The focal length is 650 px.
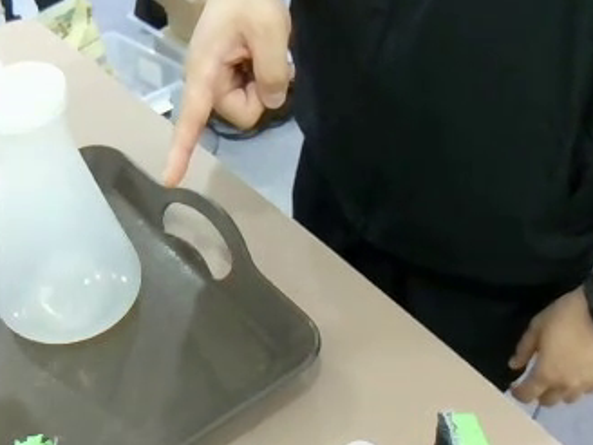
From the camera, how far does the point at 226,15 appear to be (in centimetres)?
40.8

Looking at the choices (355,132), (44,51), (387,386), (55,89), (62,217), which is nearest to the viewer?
(55,89)

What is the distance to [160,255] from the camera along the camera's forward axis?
1.561 ft

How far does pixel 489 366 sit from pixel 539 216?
0.224 metres

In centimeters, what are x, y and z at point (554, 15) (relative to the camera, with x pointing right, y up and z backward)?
(16.2, 13.2, -37.8)

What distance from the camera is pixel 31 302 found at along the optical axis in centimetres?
38.3

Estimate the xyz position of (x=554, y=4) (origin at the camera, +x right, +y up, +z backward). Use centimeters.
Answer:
(16.1, 13.8, -37.4)

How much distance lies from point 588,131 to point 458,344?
0.906 ft

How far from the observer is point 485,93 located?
16.92 inches

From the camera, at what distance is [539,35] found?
389 mm

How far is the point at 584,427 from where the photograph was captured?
1.308 metres

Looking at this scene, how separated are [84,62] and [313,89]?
29.5cm

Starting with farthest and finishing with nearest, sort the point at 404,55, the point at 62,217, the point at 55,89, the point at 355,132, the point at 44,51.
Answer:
1. the point at 44,51
2. the point at 355,132
3. the point at 404,55
4. the point at 62,217
5. the point at 55,89

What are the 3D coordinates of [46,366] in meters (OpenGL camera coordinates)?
(-0.162, -0.092, -0.397)

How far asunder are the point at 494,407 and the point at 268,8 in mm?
293

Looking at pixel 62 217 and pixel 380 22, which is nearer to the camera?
pixel 62 217

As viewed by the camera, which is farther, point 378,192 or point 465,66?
point 378,192

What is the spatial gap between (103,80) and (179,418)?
1.387 ft

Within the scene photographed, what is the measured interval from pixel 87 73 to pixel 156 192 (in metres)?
0.262

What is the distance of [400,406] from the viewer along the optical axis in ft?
1.306

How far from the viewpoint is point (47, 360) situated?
400mm

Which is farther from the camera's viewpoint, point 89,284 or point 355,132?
point 355,132

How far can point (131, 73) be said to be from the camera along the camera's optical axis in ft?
7.138
